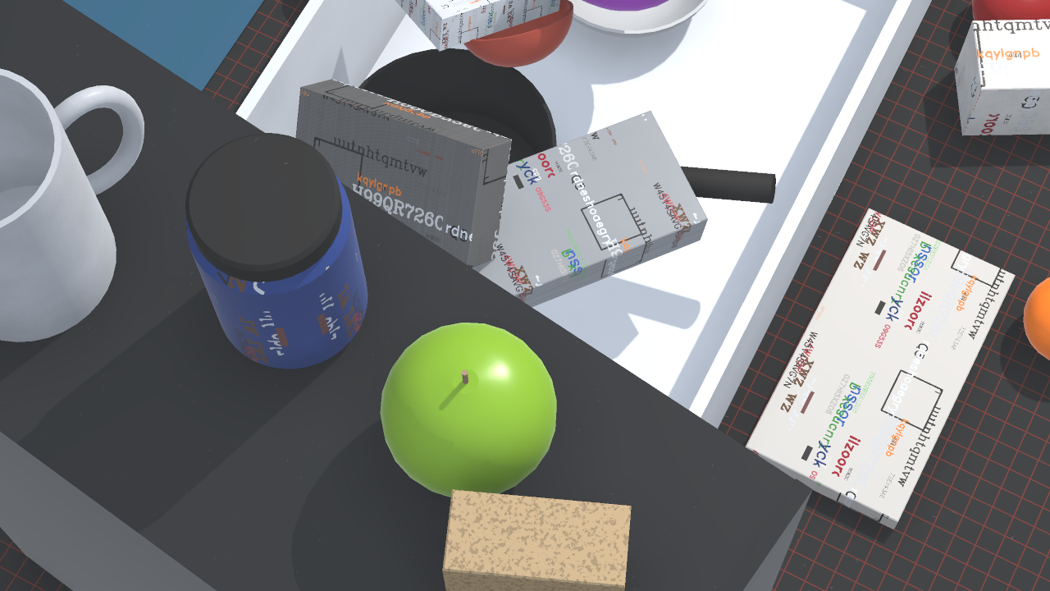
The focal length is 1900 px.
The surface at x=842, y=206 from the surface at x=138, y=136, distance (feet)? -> 2.5 feet.
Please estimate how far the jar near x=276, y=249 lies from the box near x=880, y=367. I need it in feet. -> 2.5 feet.
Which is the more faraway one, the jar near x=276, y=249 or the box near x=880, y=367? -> The box.
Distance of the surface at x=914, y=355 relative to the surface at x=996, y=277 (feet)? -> 0.3 feet.
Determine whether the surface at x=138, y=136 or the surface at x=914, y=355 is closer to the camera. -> The surface at x=138, y=136.
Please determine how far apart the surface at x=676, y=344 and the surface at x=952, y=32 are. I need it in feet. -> 1.2 feet.
